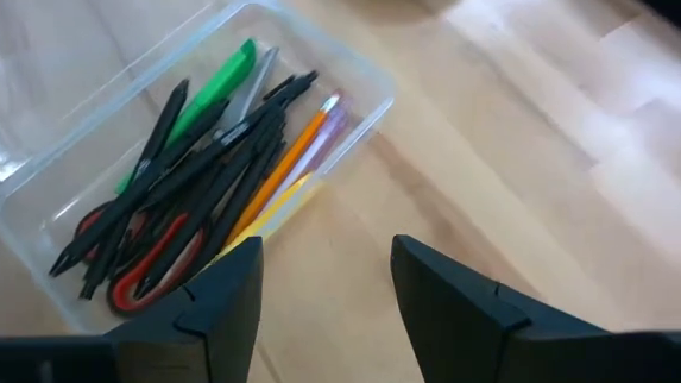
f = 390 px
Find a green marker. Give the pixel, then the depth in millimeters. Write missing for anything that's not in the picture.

(212, 85), 258 mm

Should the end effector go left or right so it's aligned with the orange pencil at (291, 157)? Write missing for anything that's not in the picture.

Left.

